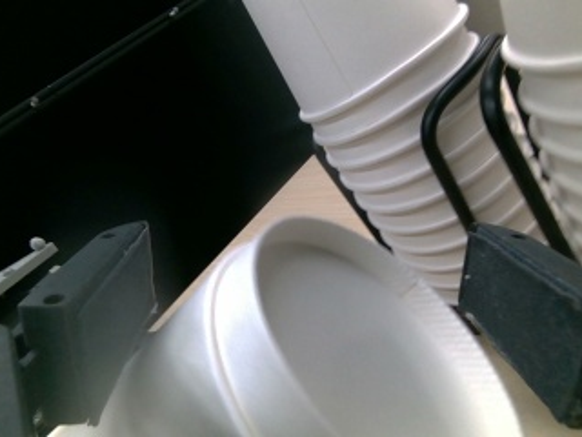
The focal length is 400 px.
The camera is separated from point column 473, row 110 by 167 millimetres.
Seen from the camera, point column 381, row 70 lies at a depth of 156 millimetres.
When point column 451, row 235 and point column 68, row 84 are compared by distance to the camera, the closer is point column 451, row 235.
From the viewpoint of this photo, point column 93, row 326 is 66 millimetres away.
